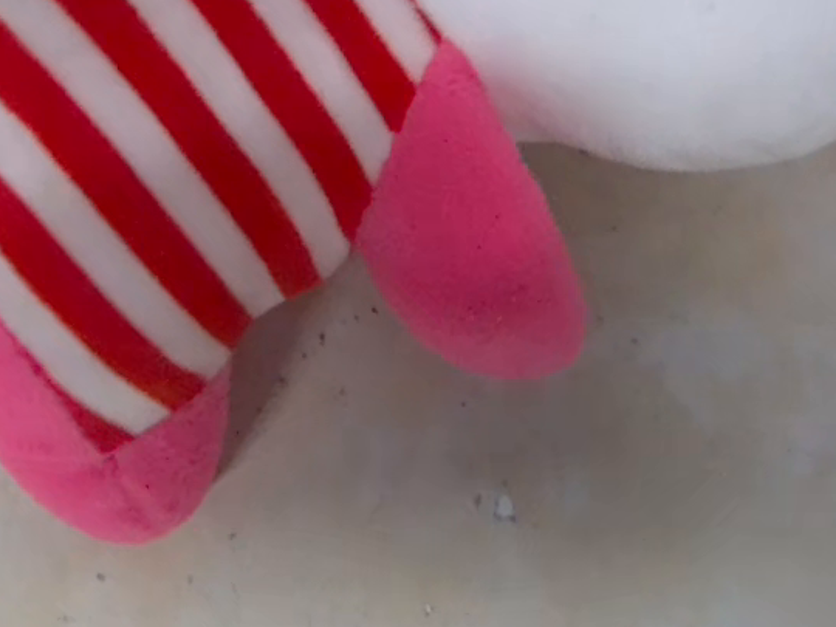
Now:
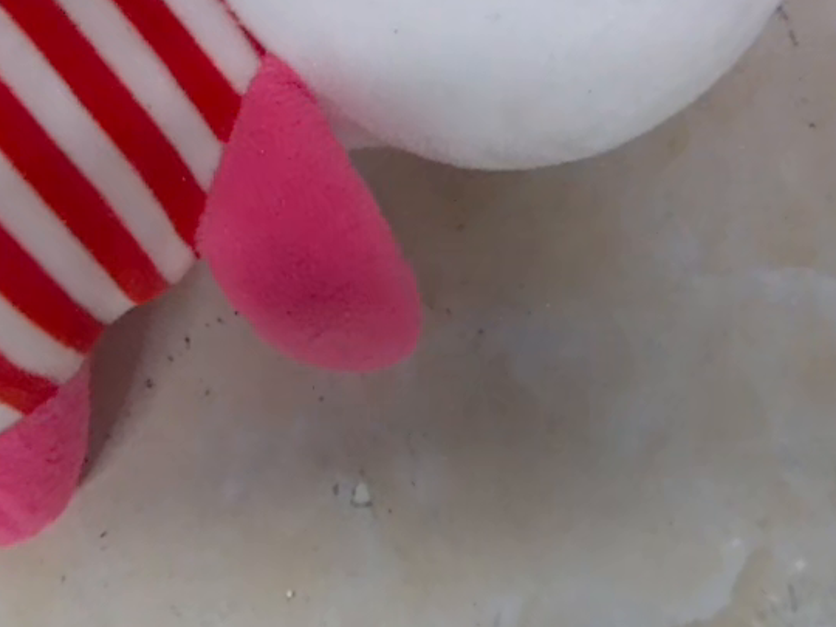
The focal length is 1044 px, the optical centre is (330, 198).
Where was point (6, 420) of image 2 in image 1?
[155, 416]
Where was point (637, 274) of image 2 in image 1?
[806, 286]
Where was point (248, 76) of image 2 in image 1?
[423, 63]
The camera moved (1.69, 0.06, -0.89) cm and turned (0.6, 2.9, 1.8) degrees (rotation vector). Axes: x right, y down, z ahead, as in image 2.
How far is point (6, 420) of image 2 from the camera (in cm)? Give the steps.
Match in image 1: (155, 416)
Lens distortion: small, but non-square pixels can throw off triangulation
Depth: about 15.6 cm
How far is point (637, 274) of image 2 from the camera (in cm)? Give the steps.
Match in image 1: (806, 286)
Lens distortion: small
Without the rotation = (806, 286) rotated by (-0.6, -2.9, -1.8) degrees = (747, 281)
Shift in x = 747 - 637 = 110 px
Pixels from centre = 747 - 330 = 417 px
Depth = (focal length * move right - pixels from centre * move ahead) / shift = (1044 * 1.69 - 417 * (-0.89)) / 110 = (1764.36 - (-371.13)) / 110 = 2135.49 / 110 = 19.4 cm
